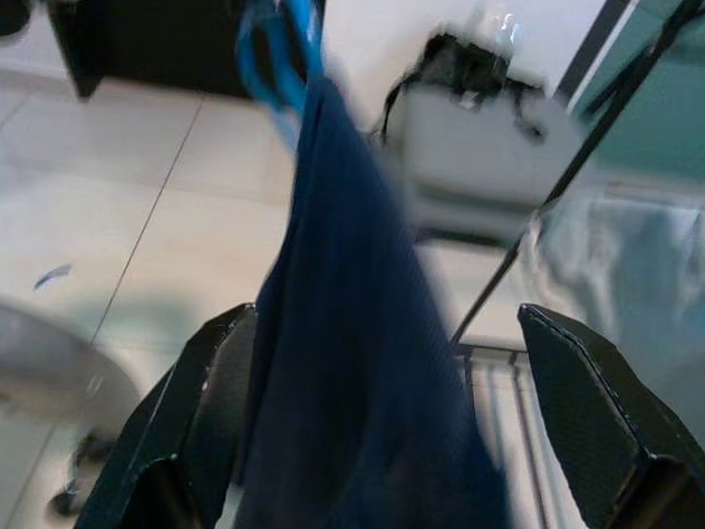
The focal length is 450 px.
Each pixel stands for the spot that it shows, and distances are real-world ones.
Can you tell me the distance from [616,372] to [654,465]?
0.019 meters

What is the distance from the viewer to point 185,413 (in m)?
0.072

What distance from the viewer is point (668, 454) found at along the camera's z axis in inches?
2.61

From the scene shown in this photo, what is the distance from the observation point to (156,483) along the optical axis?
2.59 inches

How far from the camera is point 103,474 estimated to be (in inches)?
2.66

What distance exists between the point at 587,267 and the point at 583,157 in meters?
0.211

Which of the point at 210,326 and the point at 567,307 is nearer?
the point at 210,326

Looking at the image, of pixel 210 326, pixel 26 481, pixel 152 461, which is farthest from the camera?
pixel 26 481

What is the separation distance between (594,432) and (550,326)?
24 millimetres

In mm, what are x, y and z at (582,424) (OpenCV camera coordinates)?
(43, 30, 82)

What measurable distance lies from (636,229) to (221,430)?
0.437 metres

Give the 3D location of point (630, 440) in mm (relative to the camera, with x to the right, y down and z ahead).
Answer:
(43, 27, 69)

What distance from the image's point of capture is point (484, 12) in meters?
1.167

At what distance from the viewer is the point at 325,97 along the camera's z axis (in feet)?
0.463

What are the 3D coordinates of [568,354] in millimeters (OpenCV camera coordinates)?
(42, 18, 87)

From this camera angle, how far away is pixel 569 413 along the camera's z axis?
87 millimetres

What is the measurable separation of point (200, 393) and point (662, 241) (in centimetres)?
42.2

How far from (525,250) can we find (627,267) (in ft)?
0.367

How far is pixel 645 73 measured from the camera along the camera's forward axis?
497mm

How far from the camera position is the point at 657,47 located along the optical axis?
477 mm

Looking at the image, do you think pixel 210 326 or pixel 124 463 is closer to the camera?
pixel 124 463

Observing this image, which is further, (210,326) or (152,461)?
(210,326)

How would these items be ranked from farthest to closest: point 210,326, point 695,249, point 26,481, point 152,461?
point 26,481 → point 695,249 → point 210,326 → point 152,461
